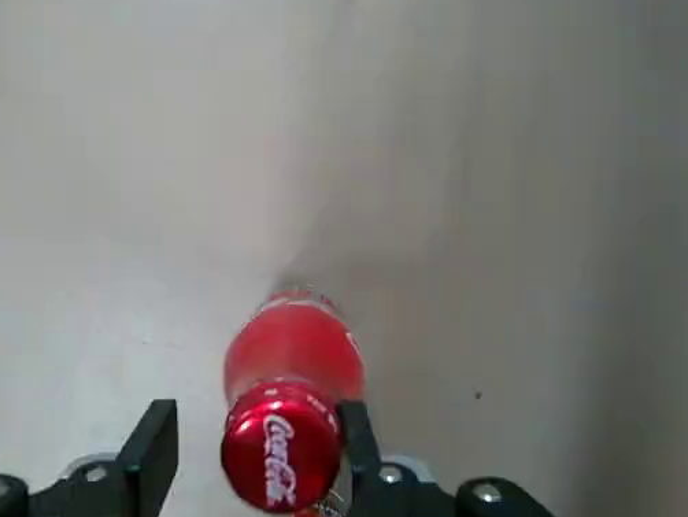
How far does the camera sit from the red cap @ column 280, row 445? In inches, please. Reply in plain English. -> The distance between the lens and the red cap @ column 280, row 445 is 4.9 inches.
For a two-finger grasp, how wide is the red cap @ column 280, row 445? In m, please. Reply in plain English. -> The span of the red cap @ column 280, row 445 from edge to edge is 0.028 metres.
